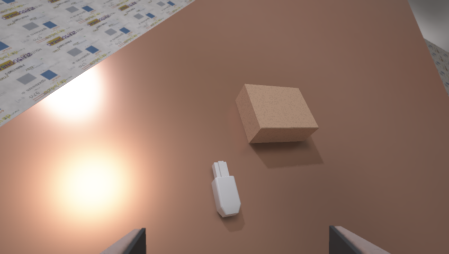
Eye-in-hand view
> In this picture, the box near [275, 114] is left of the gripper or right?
right
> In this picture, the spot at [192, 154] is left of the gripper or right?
left
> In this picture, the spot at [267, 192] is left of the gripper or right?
right
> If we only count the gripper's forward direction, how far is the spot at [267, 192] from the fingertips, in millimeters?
102
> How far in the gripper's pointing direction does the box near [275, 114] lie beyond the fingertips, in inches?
4.9
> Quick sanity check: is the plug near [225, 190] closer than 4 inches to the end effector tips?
yes
